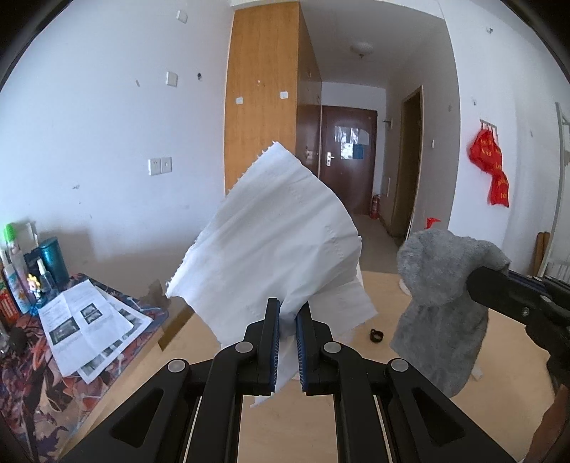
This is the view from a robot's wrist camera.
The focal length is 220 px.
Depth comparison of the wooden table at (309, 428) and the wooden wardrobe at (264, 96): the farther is the wooden wardrobe.
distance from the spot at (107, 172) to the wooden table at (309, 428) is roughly 1.06 m
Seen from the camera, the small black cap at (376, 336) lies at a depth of 0.37 m.
